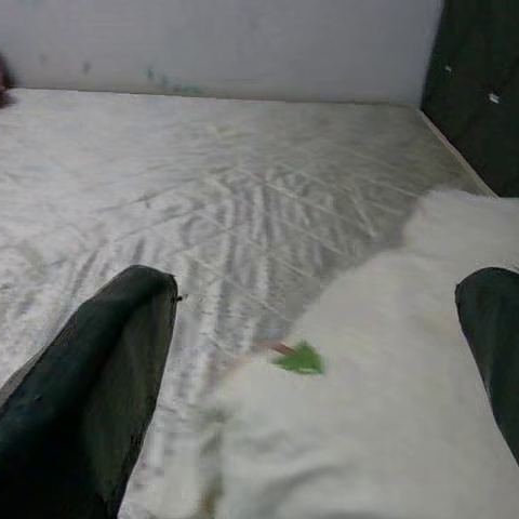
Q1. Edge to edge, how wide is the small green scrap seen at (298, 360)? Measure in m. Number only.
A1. 0.042

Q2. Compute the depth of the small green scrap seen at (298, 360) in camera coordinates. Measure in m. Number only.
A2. 0.396

